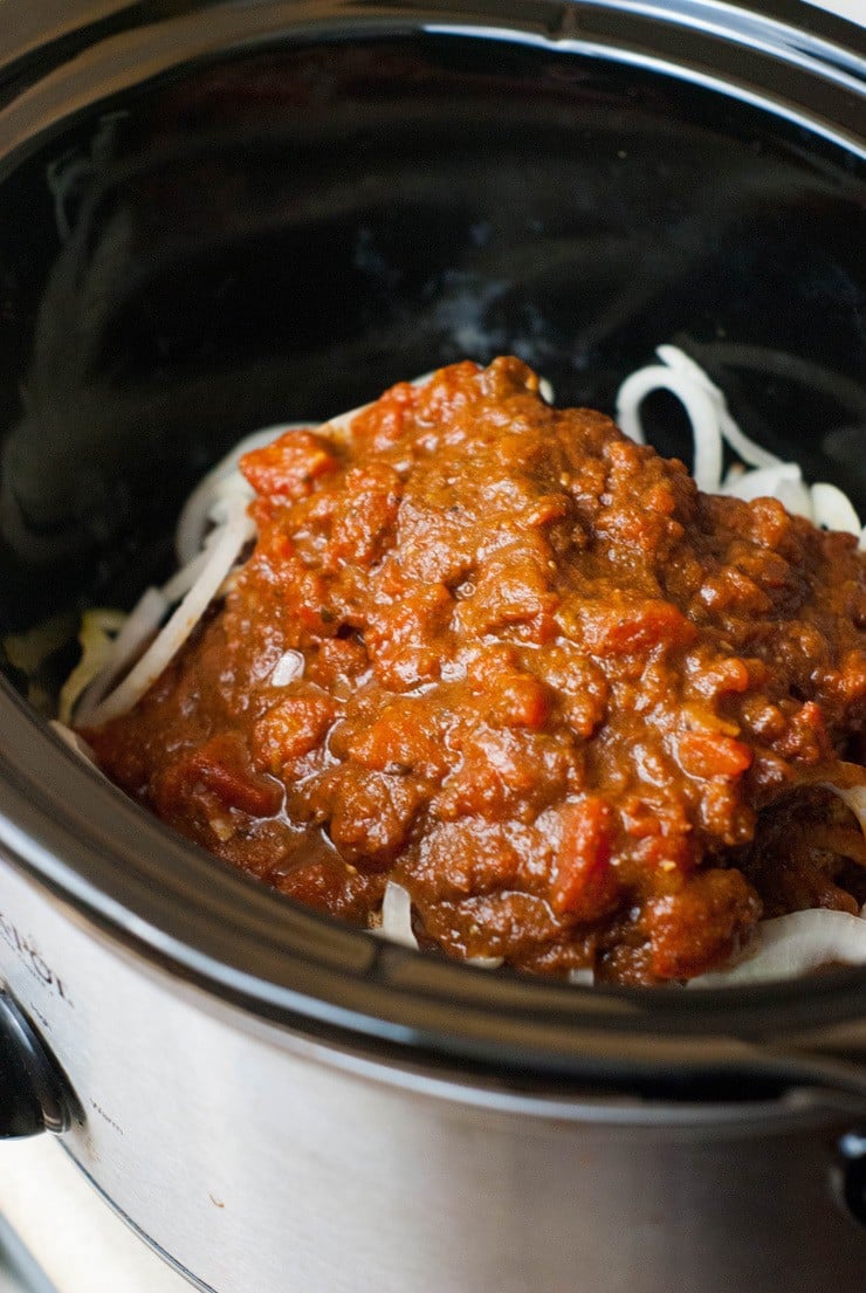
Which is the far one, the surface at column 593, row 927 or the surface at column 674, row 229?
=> The surface at column 674, row 229.
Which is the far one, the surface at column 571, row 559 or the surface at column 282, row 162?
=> The surface at column 282, row 162.
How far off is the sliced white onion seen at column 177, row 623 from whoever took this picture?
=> 48.1 cm.
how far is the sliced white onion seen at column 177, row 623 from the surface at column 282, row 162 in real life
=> 12.0 cm.
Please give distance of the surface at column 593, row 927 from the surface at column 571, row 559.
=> 7.7 cm.
